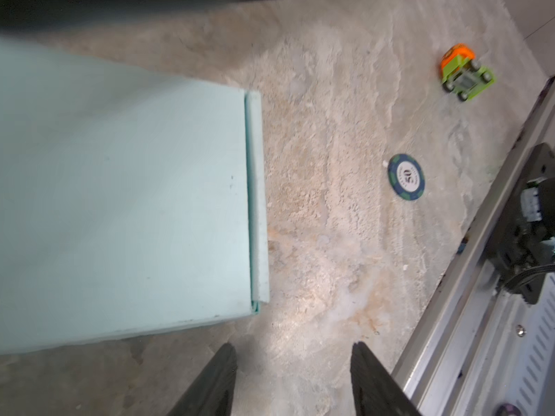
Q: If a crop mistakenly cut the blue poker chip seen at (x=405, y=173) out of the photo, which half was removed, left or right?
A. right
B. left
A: A
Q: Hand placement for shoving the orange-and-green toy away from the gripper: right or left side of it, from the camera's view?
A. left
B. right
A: A
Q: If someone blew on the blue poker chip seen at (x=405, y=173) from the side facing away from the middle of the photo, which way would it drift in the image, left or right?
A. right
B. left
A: B
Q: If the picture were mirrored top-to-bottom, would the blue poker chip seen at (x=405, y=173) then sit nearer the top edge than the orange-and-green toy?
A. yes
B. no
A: A
